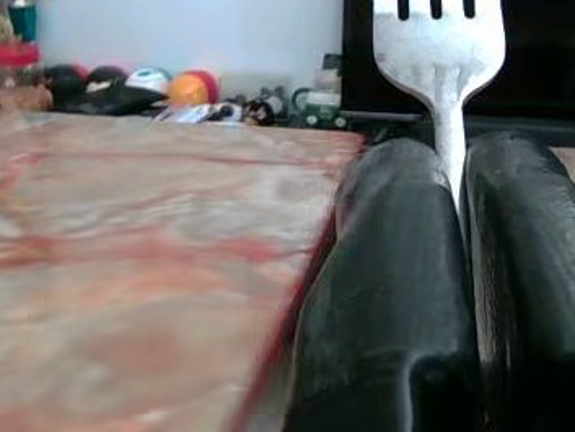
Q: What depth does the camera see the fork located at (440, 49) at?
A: 11.0 centimetres
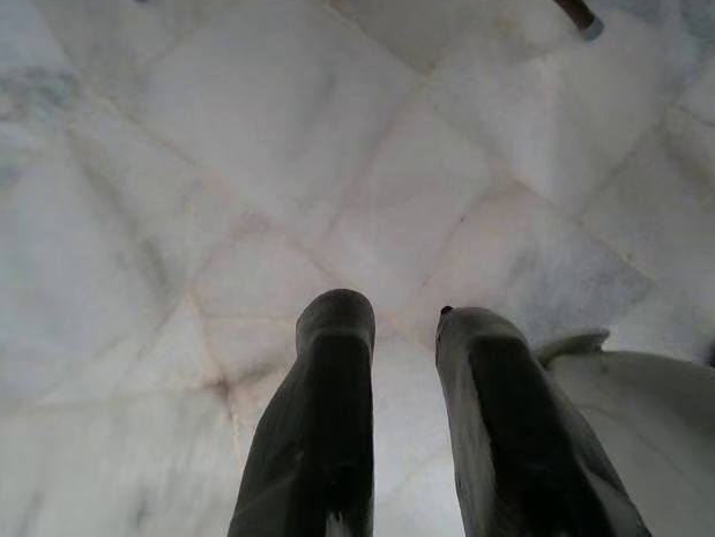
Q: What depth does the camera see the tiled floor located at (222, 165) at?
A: 65.6 centimetres
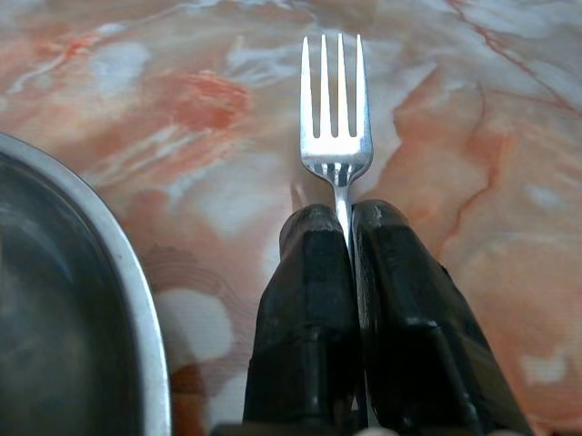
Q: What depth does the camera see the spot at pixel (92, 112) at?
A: 15.5 centimetres
